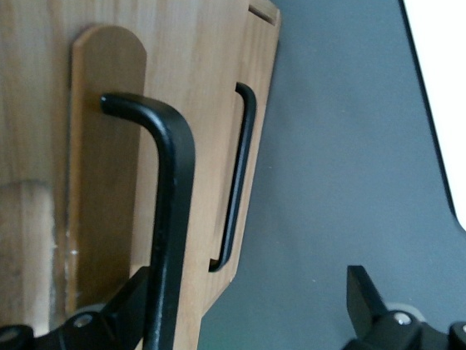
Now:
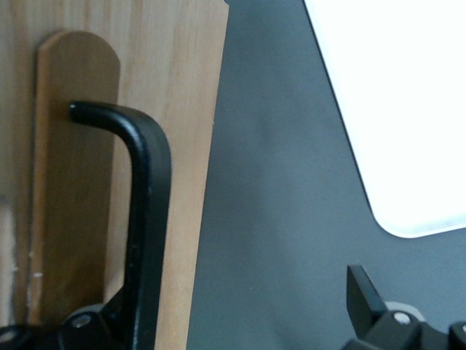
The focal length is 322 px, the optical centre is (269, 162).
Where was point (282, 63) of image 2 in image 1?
[366, 51]
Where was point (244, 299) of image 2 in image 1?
[305, 291]
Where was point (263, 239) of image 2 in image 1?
[330, 234]
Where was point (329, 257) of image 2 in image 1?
[400, 257]
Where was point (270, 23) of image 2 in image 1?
[356, 7]
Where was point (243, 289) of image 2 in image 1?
[304, 282]
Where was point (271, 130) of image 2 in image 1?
[348, 122]
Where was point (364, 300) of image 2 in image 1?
on the gripper
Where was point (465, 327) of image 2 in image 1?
on the gripper
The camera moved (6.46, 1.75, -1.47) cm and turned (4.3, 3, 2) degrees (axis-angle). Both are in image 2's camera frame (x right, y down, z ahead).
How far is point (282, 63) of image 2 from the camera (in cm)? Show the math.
Same point in image 1: (366, 51)
Lens distortion: small
Corrected for the turn = (366, 51) rotated by (-4.3, -3, -2) degrees = (343, 76)
Disparity in x = 343 - 282 = 61 px
Pixels from centre = 343 - 269 = 74 px
Depth = (focal length * move right - pixels from centre * move ahead) / disparity = (322 * 6.46 - 74 * (-1.47)) / 61 = (2080.12 - (-108.78)) / 61 = 2188.9 / 61 = 35.9 cm
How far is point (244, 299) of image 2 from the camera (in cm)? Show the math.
Same point in image 1: (305, 291)
Lens distortion: small
Corrected for the turn = (305, 291) rotated by (-4.3, -3, -2) degrees = (294, 318)
Disparity in x = 294 - 244 = 50 px
Pixels from centre = 294 - 269 = 25 px
Depth = (focal length * move right - pixels from centre * move ahead) / disparity = (322 * 6.46 - 25 * (-1.47)) / 50 = (2080.12 - (-36.75)) / 50 = 2116.87 / 50 = 42.3 cm
